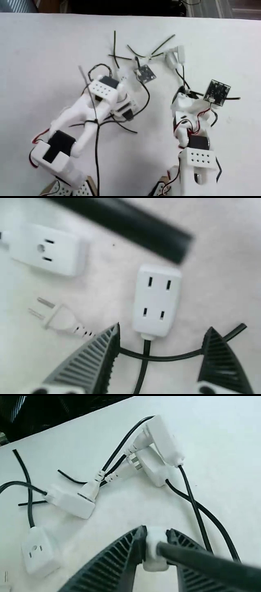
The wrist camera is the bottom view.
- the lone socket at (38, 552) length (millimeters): 53
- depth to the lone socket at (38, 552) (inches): 9.2
